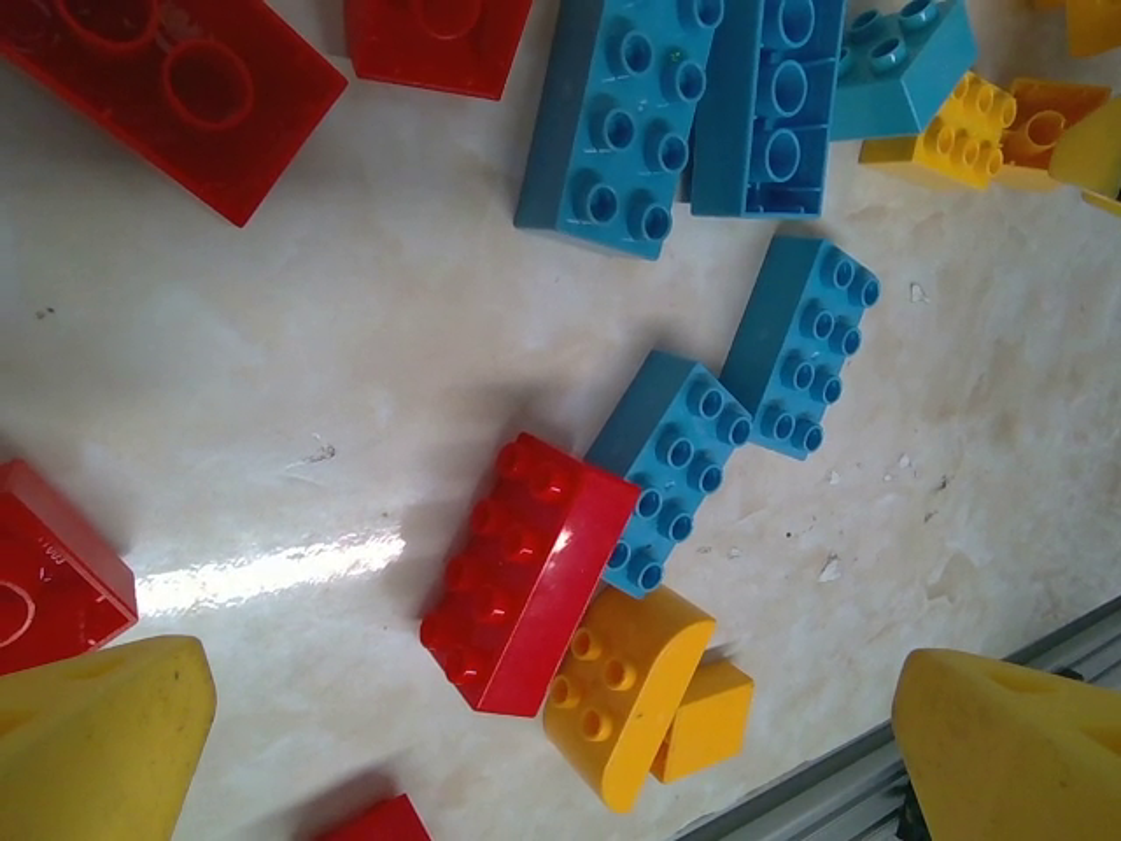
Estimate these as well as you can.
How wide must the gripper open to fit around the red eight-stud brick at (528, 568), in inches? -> Just about 1.5 in.
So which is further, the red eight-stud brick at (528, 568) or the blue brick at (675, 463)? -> The blue brick is the more distant one.
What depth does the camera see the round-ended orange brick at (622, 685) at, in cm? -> That's 19.1 cm.
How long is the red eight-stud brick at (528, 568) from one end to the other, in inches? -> 2.5 in.
